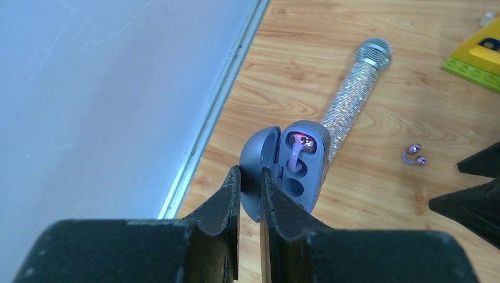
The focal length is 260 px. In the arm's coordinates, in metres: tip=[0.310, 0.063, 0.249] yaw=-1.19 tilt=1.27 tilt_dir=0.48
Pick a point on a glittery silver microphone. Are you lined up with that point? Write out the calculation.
Glittery silver microphone: pixel (374, 53)
Going straight down, the gripper lands at: (252, 173)
Error right in the picture ≈ 0.120 m
Error up in the picture ≈ 0.207 m
Picture right, in the arm's axes = (cos(yaw), sin(yaw)) = (cos(-1.19), sin(-1.19)) = (0.372, -0.928)
Picture up, in the arm's axes = (-sin(yaw), cos(yaw)) = (0.928, 0.372)
Move = error right · picture right + error up · picture up = 0.120 · (0.372, -0.928) + 0.207 · (0.928, 0.372) = (0.237, -0.034) m
Goal = tip + move = (0.310, 0.063) + (0.237, -0.034) = (0.547, 0.029) m
Distance to move = √(0.237² + (-0.034)²) = 0.239 m
Lined up (within 0.02 m)? 0.239 ≥ 0.02, so no
